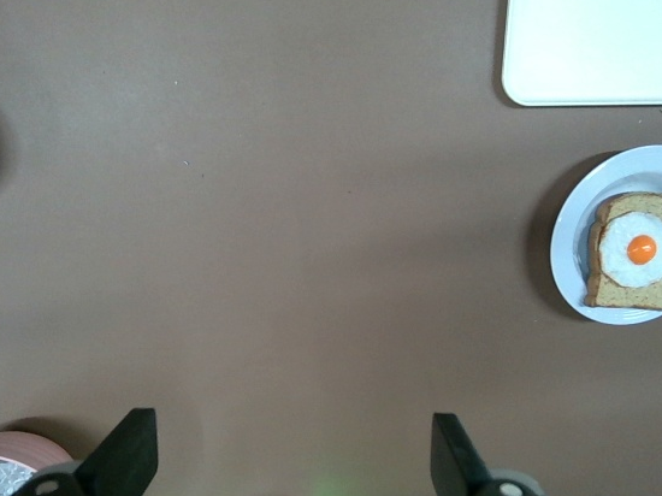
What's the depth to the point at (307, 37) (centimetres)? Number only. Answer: 50.7
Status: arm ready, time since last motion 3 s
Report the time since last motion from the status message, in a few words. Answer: 3 s
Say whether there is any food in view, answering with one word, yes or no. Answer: yes
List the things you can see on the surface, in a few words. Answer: plate, bread, fried egg, white tray, pink container
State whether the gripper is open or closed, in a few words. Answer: the gripper is open
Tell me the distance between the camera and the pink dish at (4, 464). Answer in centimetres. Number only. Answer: 54.0
